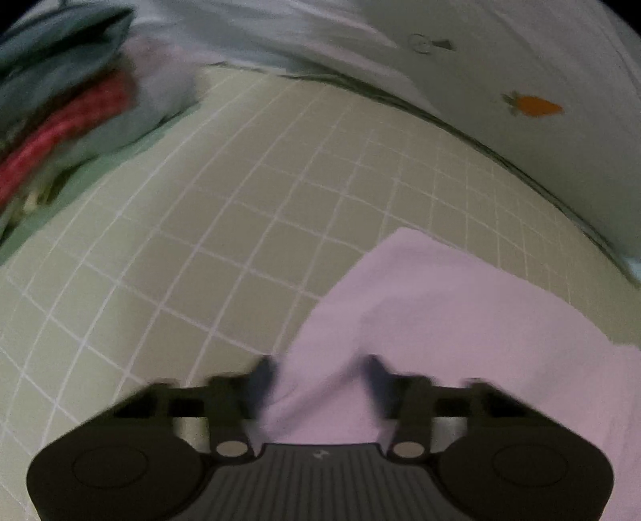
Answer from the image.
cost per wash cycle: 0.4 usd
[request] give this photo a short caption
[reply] gripper reaching over fabrics on a checked surface
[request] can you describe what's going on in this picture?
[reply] a dark two-fingered gripper is held over a pale green surface with a white grid pattern, with a light pink cloth lying at the lower right. folded fabrics are piled at the upper left, and a pale fabric with a small carrot print runs along the top. nothing looks clearly gripped.
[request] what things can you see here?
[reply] a black gripper, a pink cloth, a grid-patterned fabric surface, a pile of folded fabrics and a pale fabric with a carrot on it.
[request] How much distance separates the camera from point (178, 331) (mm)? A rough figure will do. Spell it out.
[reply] one hundred fifty millimetres
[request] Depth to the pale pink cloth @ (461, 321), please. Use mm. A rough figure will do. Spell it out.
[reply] one hundred eighty-six millimetres
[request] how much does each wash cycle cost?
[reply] 0.4 usd
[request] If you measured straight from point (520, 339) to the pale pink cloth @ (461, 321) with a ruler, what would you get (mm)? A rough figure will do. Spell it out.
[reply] fifty-eight millimetres
